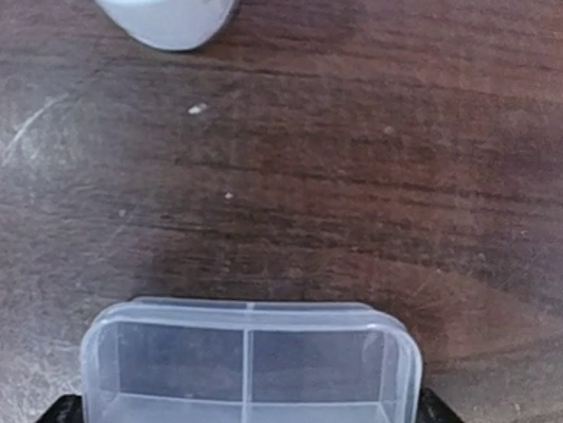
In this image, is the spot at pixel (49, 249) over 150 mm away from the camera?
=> No
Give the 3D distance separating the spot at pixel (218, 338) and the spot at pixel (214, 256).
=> 2.4 cm
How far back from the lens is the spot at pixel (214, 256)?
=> 10.7 cm
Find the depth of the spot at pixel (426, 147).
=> 10.7 cm
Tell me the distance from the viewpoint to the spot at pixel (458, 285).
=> 10.8 cm
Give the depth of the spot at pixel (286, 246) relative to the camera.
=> 10.7 cm
